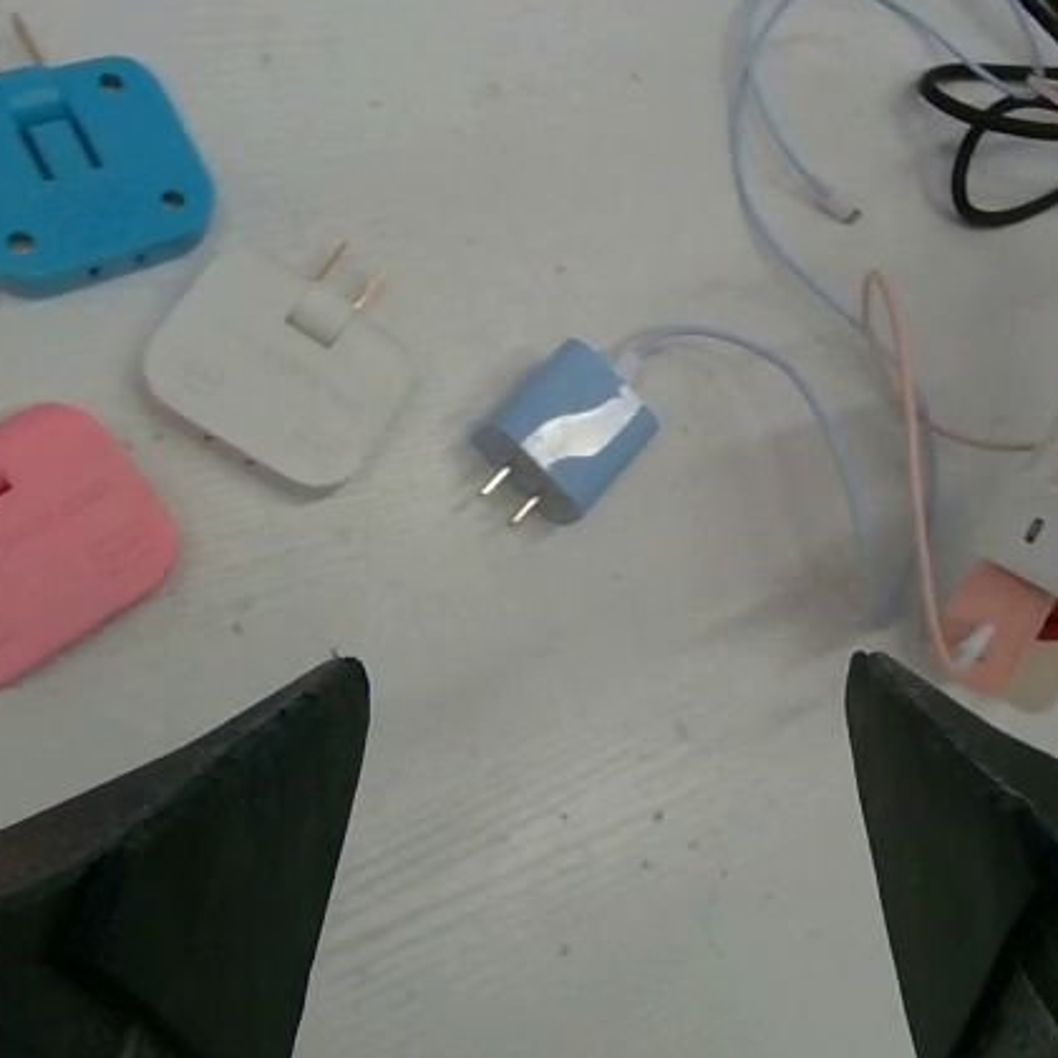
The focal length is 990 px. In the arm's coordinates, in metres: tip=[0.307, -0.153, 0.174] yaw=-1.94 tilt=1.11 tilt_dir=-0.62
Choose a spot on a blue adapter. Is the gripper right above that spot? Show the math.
Blue adapter: pixel (61, 175)
Spot straight below the gripper: (387, 689)
Offset right in the picture ≈ -0.097 m
Offset up in the picture ≈ 0.133 m
Picture right, in the arm's axes = (cos(yaw), sin(yaw)) = (cos(-1.94), sin(-1.94)) = (-0.361, -0.933)
Picture up, in the arm's axes = (-sin(yaw), cos(yaw)) = (0.933, -0.361)
Move = offset right · picture right + offset up · picture up = -0.097 · (-0.361, -0.933) + 0.133 · (0.933, -0.361) = (0.159, 0.042) m
New position = tip + move = (0.307, -0.153) + (0.159, 0.042) = (0.466, -0.111) m
Distance to move = √(0.159² + 0.042²) = 0.164 m
Lined up (within 0.02 m)? 0.164 ≥ 0.02, so no
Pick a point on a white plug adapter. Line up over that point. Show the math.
White plug adapter: pixel (275, 369)
Spot straight below the gripper: (387, 689)
Offset right in the picture ≈ -0.040 m
Offset up in the picture ≈ 0.089 m
Picture right, in the arm's axes = (cos(yaw), sin(yaw)) = (cos(-1.94), sin(-1.94)) = (-0.361, -0.933)
Picture up, in the arm's axes = (-sin(yaw), cos(yaw)) = (0.933, -0.361)
Move = offset right · picture right + offset up · picture up = -0.040 · (-0.361, -0.933) + 0.089 · (0.933, -0.361) = (0.097, 0.005) m
New position = tip + move = (0.307, -0.153) + (0.097, 0.005) = (0.404, -0.148) m
Distance to move = √(0.097² + 0.005²) = 0.097 m
Lined up to begin with (within 0.02 m)? 0.097 ≥ 0.02, so no
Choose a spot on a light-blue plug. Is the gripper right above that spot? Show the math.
Light-blue plug: pixel (573, 426)
Spot straight below the gripper: (387, 689)
Offset right in the picture ≈ 0.046 m
Offset up in the picture ≈ 0.080 m
Picture right, in the arm's axes = (cos(yaw), sin(yaw)) = (cos(-1.94), sin(-1.94)) = (-0.361, -0.933)
Picture up, in the arm's axes = (-sin(yaw), cos(yaw)) = (0.933, -0.361)
Move = offset right · picture right + offset up · picture up = 0.046 · (-0.361, -0.933) + 0.080 · (0.933, -0.361) = (0.058, -0.072) m
New position = tip + move = (0.307, -0.153) + (0.058, -0.072) = (0.365, -0.225) m
Distance to move = √(0.058² + (-0.072)²) = 0.092 m
Lined up (within 0.02 m)? 0.092 ≥ 0.02, so no
